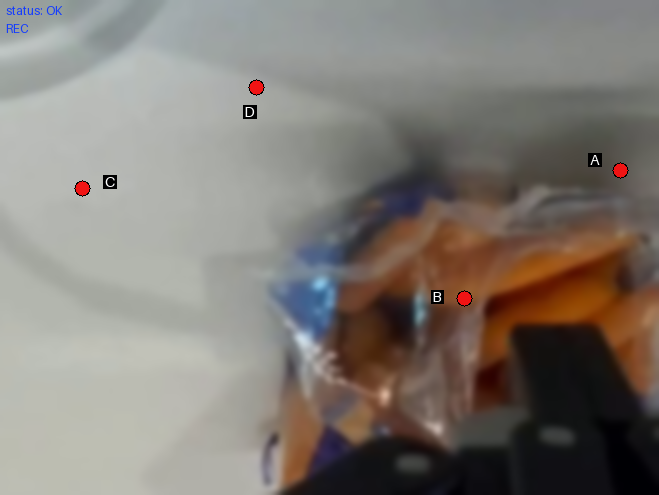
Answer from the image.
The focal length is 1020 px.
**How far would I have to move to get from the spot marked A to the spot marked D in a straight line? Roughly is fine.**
3 in

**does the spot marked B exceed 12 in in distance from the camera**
no

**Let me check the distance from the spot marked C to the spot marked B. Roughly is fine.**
3 in

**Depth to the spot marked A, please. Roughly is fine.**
8 in

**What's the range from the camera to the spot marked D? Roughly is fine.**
7 in

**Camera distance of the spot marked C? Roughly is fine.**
8 in

